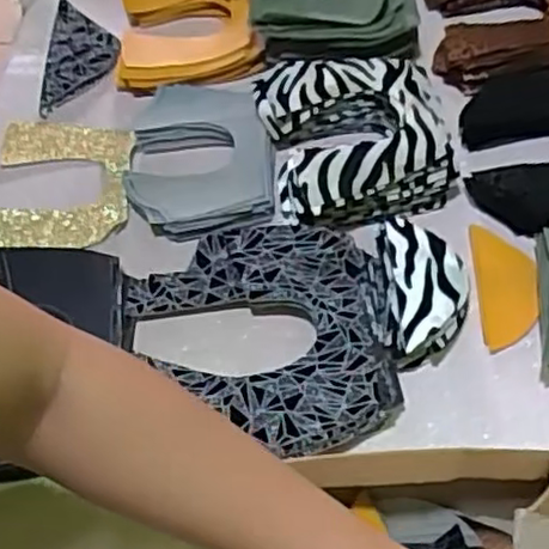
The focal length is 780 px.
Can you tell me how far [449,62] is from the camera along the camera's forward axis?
737mm

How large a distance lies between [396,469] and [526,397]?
0.182 metres

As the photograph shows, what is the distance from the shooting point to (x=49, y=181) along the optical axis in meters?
0.701

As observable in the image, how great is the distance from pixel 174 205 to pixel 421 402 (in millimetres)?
252

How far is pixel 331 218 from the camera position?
635 millimetres

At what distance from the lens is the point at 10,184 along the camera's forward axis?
0.701 m

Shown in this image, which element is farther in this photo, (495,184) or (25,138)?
(25,138)

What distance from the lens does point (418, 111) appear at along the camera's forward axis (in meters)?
0.657

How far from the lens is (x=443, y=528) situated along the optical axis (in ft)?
1.514

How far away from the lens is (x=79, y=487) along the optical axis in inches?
13.22

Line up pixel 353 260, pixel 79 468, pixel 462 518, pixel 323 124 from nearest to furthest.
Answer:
pixel 79 468 → pixel 462 518 → pixel 353 260 → pixel 323 124

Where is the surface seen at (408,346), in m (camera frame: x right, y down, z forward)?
(0.094, 0.052, 0.546)

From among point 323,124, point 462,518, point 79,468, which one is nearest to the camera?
point 79,468

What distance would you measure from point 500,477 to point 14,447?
0.256m

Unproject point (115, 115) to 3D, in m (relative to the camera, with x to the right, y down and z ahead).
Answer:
(-0.147, -0.143, 0.732)

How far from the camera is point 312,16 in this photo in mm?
720

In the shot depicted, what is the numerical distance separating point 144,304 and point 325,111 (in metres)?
0.229

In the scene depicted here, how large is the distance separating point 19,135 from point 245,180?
23.1 cm

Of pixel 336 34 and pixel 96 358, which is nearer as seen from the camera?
pixel 96 358

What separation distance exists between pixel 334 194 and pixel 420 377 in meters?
0.156

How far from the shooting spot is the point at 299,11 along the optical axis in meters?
0.726

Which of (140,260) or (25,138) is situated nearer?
(140,260)

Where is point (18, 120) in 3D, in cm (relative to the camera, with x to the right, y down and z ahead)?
(-23.8, -14.1, 73.6)
